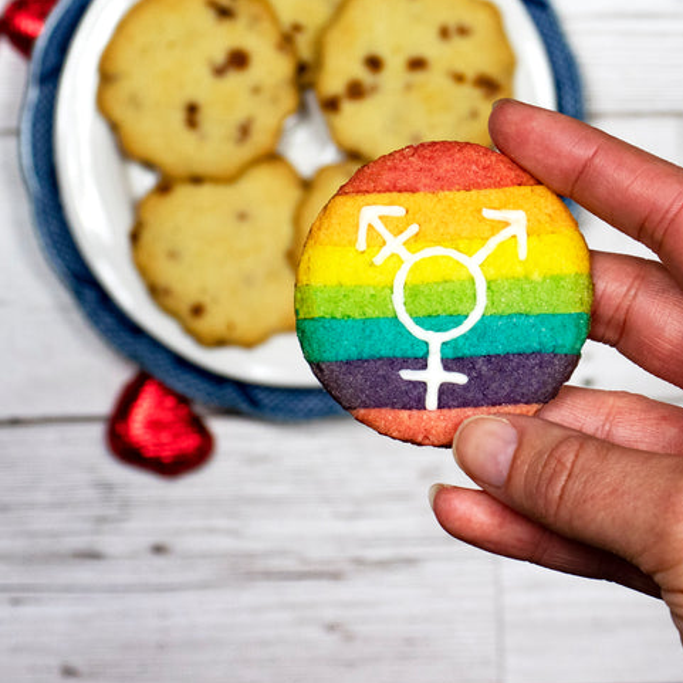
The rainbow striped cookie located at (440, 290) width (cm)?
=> 7.2
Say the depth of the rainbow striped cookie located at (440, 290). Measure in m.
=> 0.433
